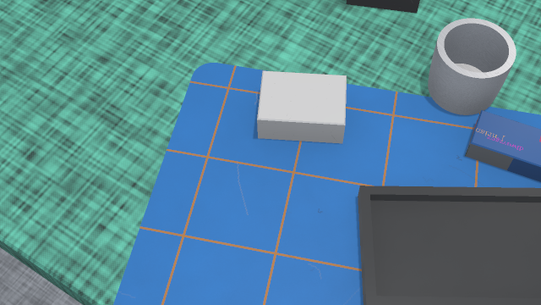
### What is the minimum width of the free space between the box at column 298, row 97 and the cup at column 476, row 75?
about 0.06 meters

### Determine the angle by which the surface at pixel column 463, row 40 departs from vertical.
about 1 degree

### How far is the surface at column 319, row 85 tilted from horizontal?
about 0 degrees

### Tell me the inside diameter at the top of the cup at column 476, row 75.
about 0.04 meters

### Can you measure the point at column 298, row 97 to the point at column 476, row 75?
about 0.11 meters

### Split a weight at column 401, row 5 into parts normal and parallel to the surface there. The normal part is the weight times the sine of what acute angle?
about 0 degrees

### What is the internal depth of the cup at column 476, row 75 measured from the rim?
about 0.04 meters

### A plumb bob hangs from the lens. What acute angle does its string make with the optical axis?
about 32 degrees

